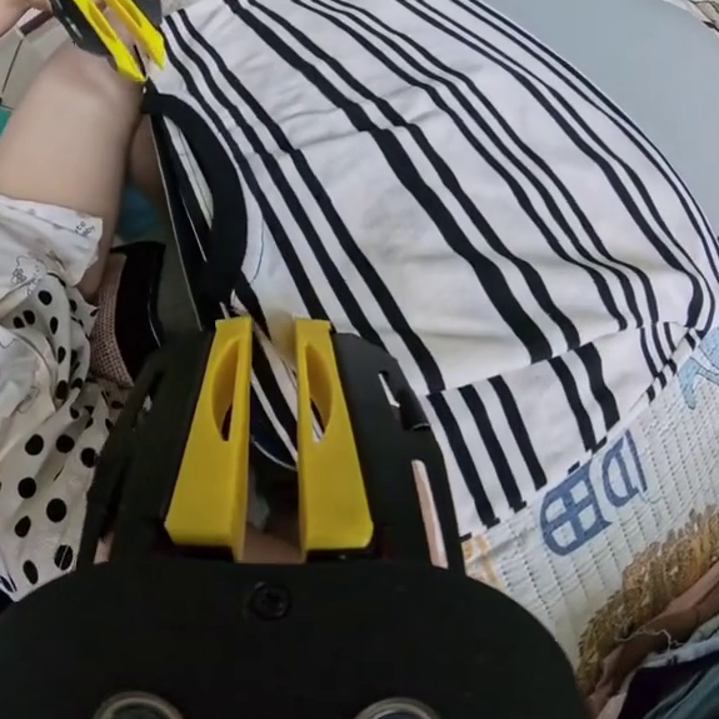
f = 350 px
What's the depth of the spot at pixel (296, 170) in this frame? 21.9 centimeters.
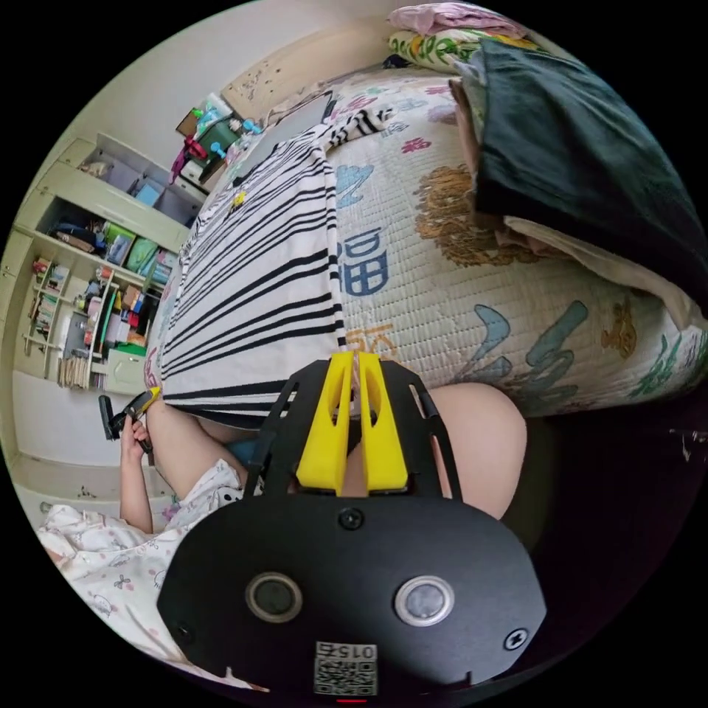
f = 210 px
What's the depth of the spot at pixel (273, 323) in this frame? 24.9 centimeters.
